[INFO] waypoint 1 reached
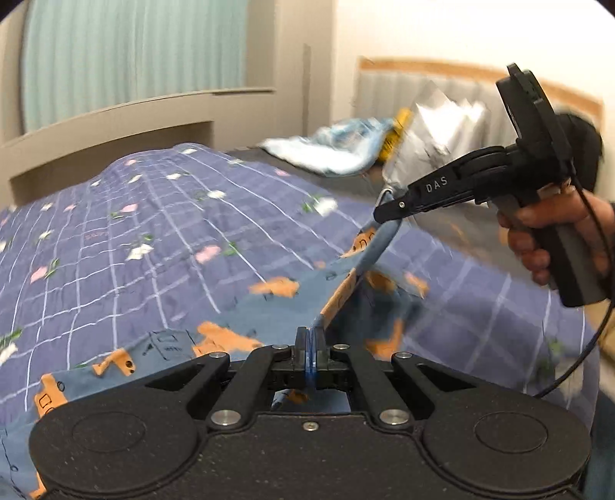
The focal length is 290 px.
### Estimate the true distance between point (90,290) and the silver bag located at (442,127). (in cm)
92.3 cm.

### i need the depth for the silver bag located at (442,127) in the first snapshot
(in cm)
71.2 cm.

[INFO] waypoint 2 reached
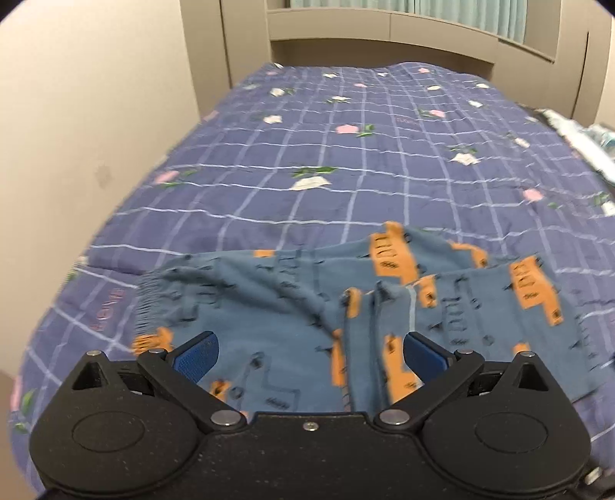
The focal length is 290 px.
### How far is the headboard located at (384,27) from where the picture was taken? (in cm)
117.7 cm.

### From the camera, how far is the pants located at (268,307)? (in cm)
24.2 cm.

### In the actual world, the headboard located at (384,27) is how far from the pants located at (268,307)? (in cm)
173.6 cm.

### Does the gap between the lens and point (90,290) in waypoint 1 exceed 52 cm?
Nope.

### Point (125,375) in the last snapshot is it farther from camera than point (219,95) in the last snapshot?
Nope.

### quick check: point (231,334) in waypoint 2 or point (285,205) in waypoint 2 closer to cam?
Point (231,334) in waypoint 2.

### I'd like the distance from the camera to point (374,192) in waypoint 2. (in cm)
36.9 cm.

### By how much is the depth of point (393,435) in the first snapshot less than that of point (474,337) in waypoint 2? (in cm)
16.2 cm.

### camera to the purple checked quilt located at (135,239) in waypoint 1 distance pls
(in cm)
47.2 cm.

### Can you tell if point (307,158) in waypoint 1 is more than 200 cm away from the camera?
Nope.

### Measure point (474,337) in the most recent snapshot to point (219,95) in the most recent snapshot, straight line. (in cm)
197.8 cm.

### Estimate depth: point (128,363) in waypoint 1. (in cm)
22.9 cm.

